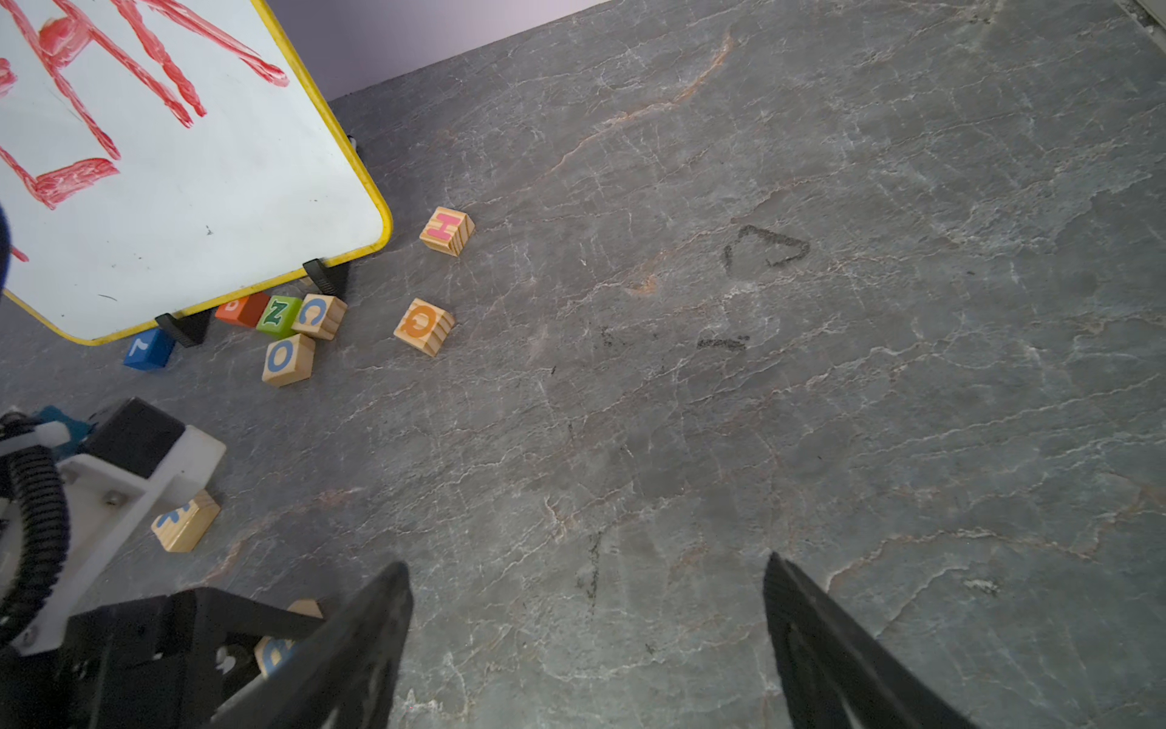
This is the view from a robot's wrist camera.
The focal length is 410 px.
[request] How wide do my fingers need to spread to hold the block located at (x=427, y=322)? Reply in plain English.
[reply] I'd put it at 3.2 cm.
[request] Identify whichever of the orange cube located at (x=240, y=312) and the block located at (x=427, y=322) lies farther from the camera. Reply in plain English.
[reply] Looks like the orange cube.
